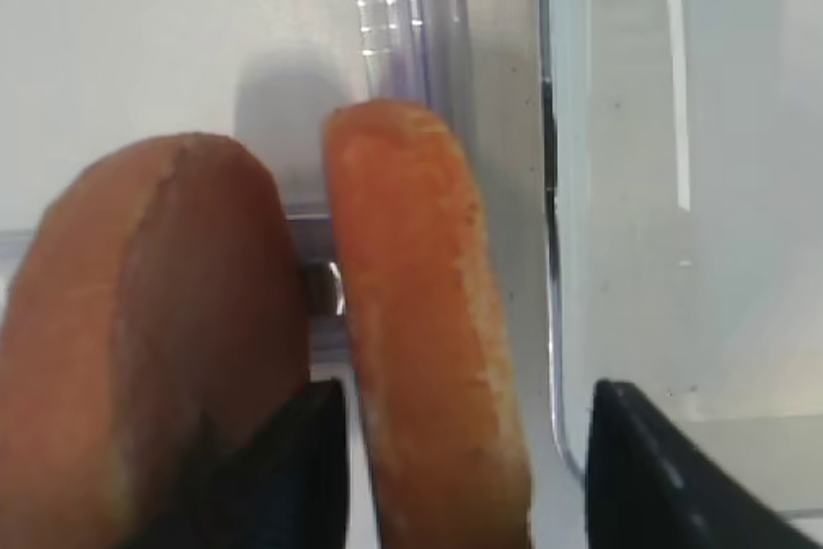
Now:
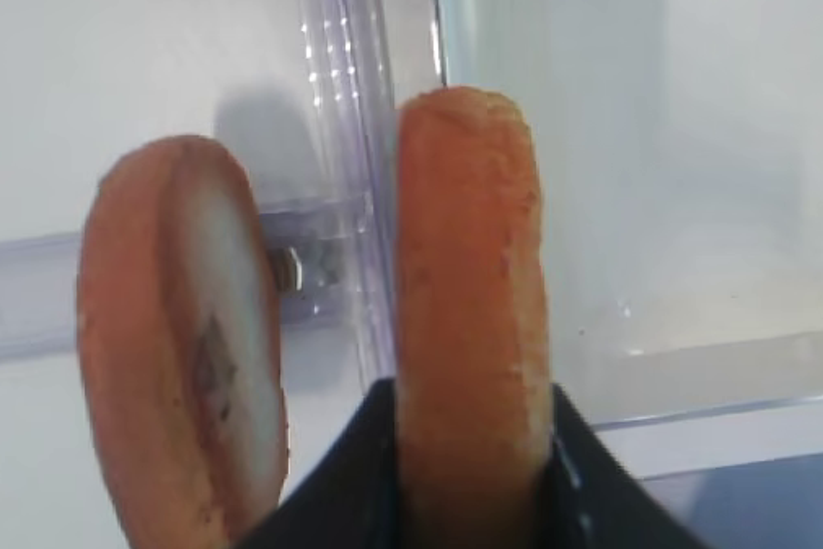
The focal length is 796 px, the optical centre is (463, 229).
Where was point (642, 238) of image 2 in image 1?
[782, 275]
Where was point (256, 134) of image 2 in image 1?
[289, 117]
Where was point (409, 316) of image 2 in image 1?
moved
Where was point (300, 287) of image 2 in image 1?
[337, 311]
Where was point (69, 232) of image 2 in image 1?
hidden
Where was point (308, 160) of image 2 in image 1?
hidden
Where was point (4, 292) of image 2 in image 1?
out of view
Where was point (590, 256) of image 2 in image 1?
[711, 293]
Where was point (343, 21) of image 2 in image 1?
out of view
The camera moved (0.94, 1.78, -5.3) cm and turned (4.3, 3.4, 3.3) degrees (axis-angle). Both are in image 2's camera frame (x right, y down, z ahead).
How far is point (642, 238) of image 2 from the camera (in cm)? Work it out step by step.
In image 1: (782, 275)
Lens distortion: small
Without the rotation = (782, 275) rotated by (-4.3, -3.4, -3.3) degrees = (734, 317)
Shift in x = 734 − 642 = 92 px
Pixels from centre = 734 − 463 = 271 px
Depth = (focal length × move right − pixels from centre × move ahead) / shift = (796 × 0.94 − 271 × (-5.3)) / 92 = (748.24 − (-1436.3)) / 92 = 2184.54 / 92 = 23.7 cm
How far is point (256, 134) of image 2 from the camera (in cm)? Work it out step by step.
In image 1: (289, 117)
Lens distortion: small
Without the rotation = (289, 117) rotated by (-4.3, -3.4, -3.3) degrees = (236, 188)
Shift in y = 188 − 134 = 54 px
Pixels from centre = 188 − 229 = -41 px
Depth = (focal length × move down − pixels from centre × move ahead) / shift = (796 × 1.78 − (-41) × (-5.3)) / 54 = (1416.88 − 217.3) / 54 = 1199.58 / 54 = 22.2 cm
